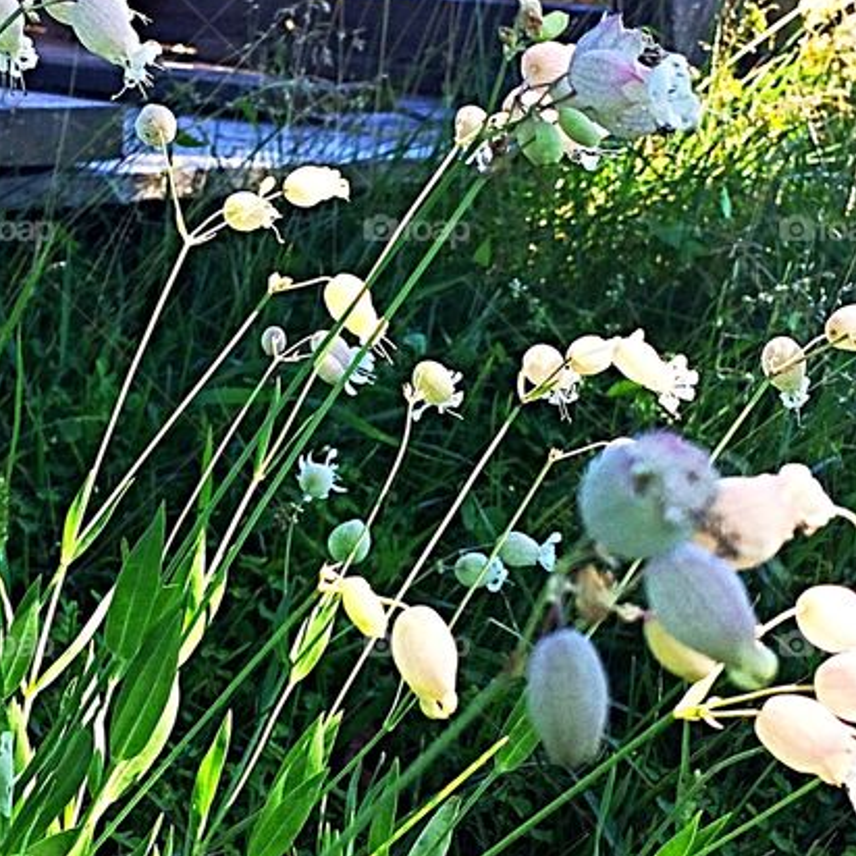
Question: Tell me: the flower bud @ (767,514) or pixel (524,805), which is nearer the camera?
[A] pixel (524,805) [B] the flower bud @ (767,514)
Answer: [B] the flower bud @ (767,514)

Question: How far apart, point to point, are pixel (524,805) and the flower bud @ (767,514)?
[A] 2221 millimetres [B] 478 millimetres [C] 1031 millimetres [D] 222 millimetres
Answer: [D] 222 millimetres

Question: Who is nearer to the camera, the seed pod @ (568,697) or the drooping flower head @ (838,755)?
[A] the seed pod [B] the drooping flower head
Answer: [A] the seed pod

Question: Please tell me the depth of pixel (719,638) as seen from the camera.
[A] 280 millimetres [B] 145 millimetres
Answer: [A] 280 millimetres

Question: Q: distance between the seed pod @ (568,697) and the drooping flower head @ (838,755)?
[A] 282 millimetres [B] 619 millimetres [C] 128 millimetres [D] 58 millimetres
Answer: [D] 58 millimetres

